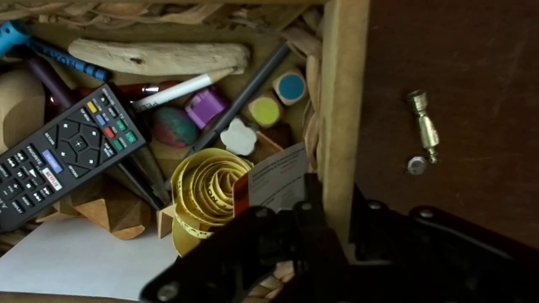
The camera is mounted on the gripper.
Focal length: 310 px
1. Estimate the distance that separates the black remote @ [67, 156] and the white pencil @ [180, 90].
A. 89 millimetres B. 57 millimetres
A
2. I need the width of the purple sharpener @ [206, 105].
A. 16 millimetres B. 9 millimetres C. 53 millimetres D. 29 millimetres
D
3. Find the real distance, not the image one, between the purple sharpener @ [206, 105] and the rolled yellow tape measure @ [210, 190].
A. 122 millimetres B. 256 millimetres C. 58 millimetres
C
